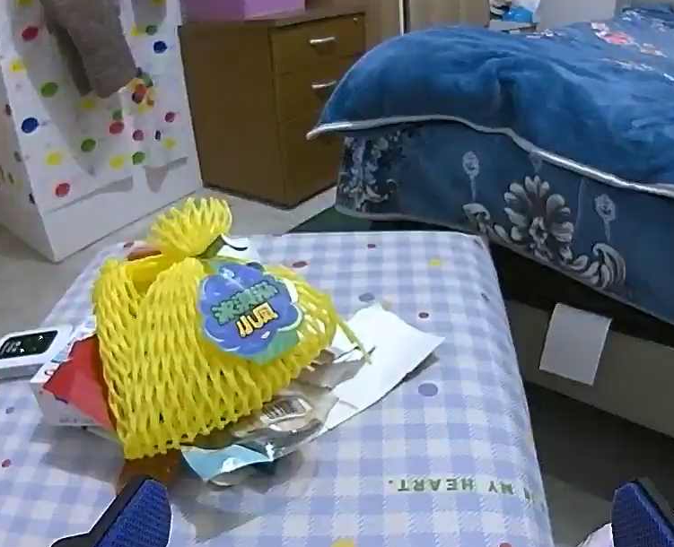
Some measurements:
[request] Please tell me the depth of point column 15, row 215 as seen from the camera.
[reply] 174.0 cm
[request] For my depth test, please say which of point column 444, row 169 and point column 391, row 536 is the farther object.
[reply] Point column 444, row 169
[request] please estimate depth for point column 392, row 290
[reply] 52.9 cm
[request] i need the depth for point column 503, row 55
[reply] 62.9 cm
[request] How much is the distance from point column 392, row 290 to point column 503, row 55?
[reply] 34.1 cm
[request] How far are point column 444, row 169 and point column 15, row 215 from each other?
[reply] 165.2 cm
